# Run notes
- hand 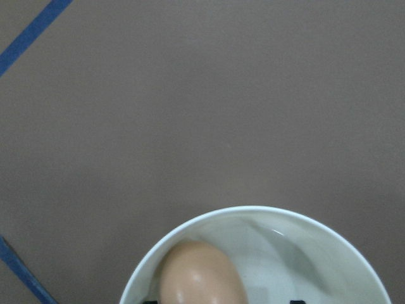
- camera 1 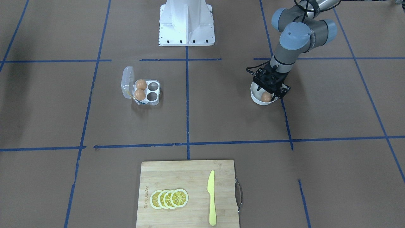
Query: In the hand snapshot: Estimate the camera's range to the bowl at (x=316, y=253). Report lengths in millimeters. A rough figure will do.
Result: approximately 157 mm
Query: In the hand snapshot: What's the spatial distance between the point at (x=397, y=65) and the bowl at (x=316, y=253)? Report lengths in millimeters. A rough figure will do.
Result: approximately 118 mm
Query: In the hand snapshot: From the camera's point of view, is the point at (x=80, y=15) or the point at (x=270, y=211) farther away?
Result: the point at (x=80, y=15)
